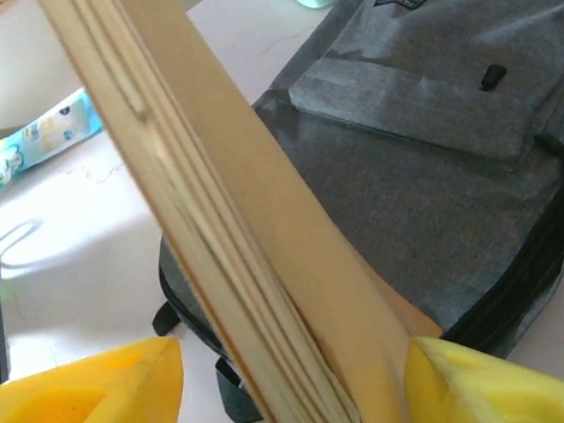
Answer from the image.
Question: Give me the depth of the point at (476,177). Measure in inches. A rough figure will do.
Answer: approx. 13 in

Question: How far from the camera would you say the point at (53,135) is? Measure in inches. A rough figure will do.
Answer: approx. 24 in

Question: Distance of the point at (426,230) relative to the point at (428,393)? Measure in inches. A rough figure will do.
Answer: approx. 11 in

